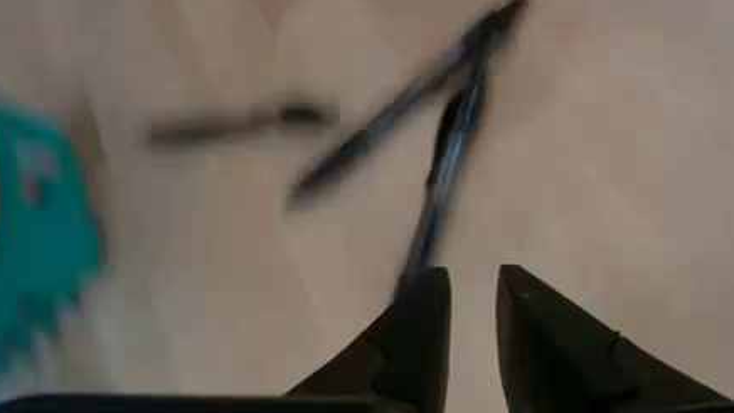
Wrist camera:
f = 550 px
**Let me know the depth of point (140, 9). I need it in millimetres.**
Close to 353 millimetres.

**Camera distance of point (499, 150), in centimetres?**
20.9 centimetres from the camera.

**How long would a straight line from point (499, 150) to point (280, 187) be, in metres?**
I get 0.111 metres.

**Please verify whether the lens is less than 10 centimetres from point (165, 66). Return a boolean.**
false

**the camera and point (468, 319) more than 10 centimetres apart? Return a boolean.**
true

